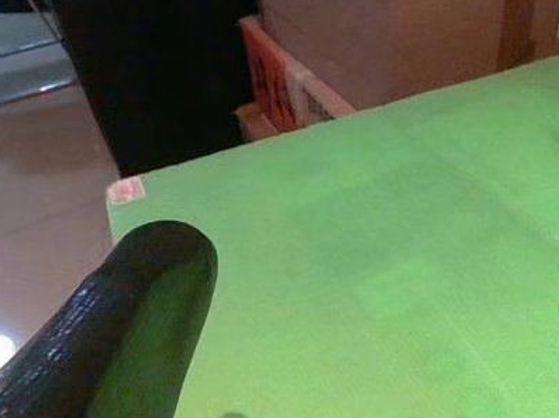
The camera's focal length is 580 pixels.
Q1. What is the true 3D distance from point (532, 273) to point (459, 346)? (in centimetres)
A1. approx. 6.5 cm

Q2. Which is more close to camera, point (359, 318) or point (316, 79)?
A2. point (359, 318)

Q3. Which is the more faraway one, point (102, 111) or point (459, 346)?
A3. point (102, 111)

Q4. Give me the range from the camera to point (532, 273). (in centimetres)
A4. approx. 29.4 cm

